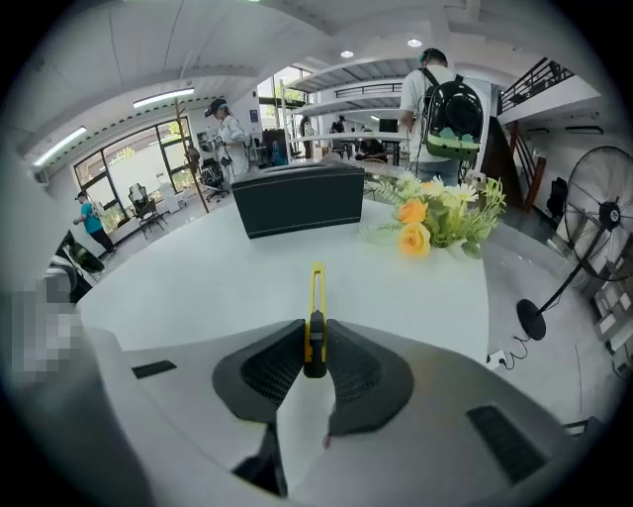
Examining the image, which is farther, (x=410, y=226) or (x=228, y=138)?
(x=228, y=138)

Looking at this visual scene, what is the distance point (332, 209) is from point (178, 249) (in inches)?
12.60

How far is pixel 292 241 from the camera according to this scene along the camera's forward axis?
0.758 ft

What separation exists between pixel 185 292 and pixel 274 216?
0.556 feet

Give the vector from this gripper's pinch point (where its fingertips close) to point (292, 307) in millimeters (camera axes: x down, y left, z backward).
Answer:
(3, 20, -37)

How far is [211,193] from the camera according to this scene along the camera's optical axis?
11.795ft

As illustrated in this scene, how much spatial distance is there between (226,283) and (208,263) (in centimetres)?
6.8

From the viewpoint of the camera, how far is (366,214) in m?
0.284

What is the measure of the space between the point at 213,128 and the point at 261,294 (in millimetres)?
5220

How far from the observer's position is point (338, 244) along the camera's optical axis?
0.711 feet

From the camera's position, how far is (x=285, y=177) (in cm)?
19.6

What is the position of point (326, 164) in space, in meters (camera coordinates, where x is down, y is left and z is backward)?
(-0.154, -0.014, -0.246)

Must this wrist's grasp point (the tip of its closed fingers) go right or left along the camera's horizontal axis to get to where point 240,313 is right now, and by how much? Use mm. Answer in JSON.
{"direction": "left", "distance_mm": 74}

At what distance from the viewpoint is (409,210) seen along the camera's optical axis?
0.160 metres

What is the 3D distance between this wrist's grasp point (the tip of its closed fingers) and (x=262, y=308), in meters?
0.063

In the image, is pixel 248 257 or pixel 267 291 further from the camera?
pixel 248 257

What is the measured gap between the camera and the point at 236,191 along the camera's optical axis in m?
0.190

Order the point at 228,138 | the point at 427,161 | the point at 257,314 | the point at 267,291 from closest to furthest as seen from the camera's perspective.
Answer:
the point at 257,314, the point at 267,291, the point at 427,161, the point at 228,138

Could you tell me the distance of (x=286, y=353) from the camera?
0.078 metres

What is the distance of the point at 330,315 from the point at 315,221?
0.157m

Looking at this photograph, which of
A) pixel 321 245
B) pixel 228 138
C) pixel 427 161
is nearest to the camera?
pixel 321 245

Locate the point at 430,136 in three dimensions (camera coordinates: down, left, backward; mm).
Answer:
(-678, -659, -630)

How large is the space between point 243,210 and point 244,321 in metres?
0.156

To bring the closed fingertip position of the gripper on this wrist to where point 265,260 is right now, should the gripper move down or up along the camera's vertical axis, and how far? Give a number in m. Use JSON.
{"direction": "up", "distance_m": 0.040}

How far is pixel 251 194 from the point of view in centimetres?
19.7

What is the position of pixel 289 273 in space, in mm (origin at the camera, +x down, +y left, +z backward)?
(27, 36, -179)

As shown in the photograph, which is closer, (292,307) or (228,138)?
(292,307)
